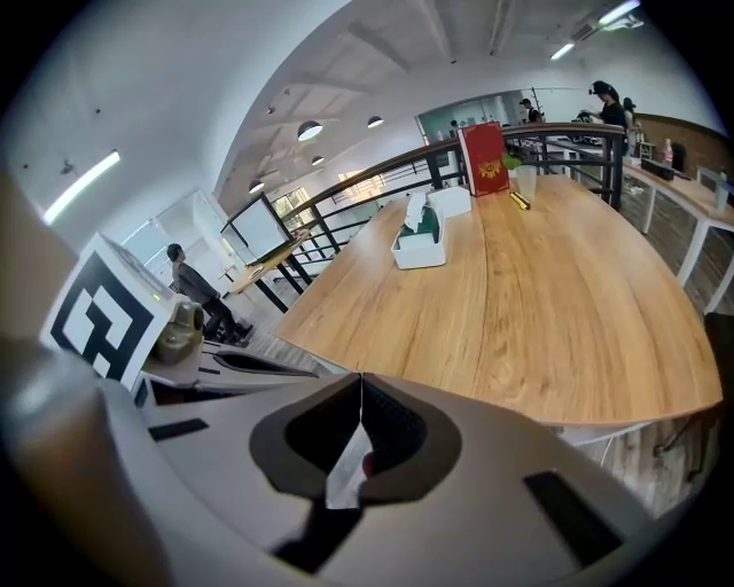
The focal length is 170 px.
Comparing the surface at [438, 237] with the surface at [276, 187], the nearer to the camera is the surface at [438, 237].
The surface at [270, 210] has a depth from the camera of 115 cm.
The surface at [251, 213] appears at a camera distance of 113 cm.
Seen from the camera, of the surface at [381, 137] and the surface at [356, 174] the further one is the surface at [381, 137].
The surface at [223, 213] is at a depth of 249 cm.
